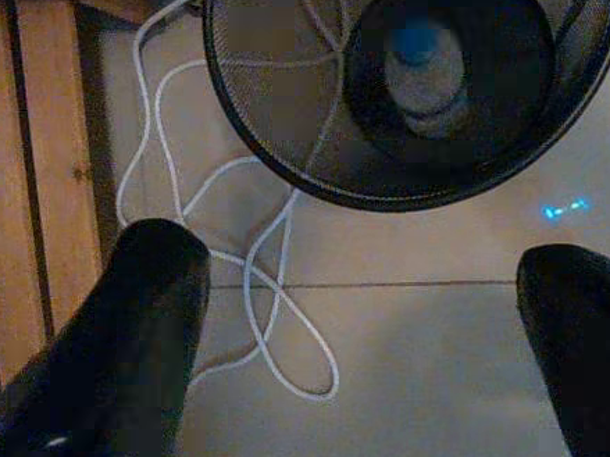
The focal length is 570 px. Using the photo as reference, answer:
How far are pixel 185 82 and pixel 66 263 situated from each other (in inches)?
9.58

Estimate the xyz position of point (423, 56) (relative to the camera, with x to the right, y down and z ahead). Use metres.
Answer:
(0.125, -0.183, 0.590)

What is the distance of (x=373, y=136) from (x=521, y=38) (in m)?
0.176

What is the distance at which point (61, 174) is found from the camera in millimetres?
595

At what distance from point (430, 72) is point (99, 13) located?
0.394 m

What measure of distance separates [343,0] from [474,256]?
299mm

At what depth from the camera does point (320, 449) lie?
0.683m

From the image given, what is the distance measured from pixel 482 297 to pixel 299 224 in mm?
218

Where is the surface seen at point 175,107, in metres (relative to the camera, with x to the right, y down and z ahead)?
(-0.153, -0.144, 0.673)

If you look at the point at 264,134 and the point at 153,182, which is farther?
the point at 153,182

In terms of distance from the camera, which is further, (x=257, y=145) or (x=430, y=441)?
(x=430, y=441)

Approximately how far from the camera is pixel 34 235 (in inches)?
24.99

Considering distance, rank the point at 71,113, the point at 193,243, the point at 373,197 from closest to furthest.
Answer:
the point at 193,243 → the point at 373,197 → the point at 71,113

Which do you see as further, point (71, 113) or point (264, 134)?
point (71, 113)

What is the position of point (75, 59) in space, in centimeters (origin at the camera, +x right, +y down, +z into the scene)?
(-23.1, -17.1, 56.9)

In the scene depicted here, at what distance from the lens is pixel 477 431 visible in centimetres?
61.8

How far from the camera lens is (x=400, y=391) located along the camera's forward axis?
64.4cm

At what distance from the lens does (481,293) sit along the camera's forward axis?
586 mm

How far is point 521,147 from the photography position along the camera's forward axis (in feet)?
1.087

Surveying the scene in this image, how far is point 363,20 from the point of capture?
0.610 metres

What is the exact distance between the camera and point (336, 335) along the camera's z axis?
2.174 feet

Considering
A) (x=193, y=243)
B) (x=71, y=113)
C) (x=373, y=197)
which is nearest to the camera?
(x=193, y=243)

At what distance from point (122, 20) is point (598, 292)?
0.688 m
